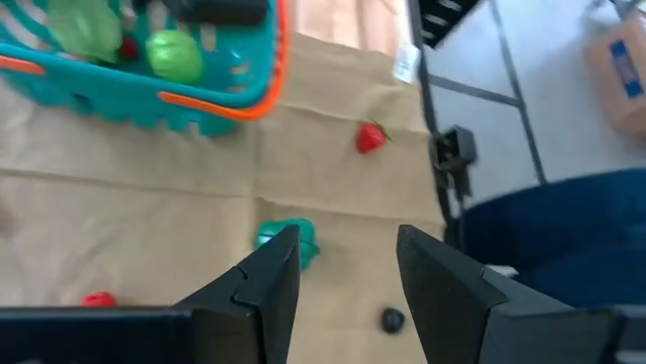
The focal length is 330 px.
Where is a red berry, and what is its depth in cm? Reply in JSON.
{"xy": [370, 135], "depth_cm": 37.6}
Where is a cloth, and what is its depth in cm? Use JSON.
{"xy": [135, 205], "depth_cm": 27.9}
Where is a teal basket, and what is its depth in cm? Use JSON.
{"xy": [122, 94], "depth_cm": 23.4}
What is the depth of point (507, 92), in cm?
210.1
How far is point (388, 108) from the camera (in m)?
0.427
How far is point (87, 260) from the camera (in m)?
0.253
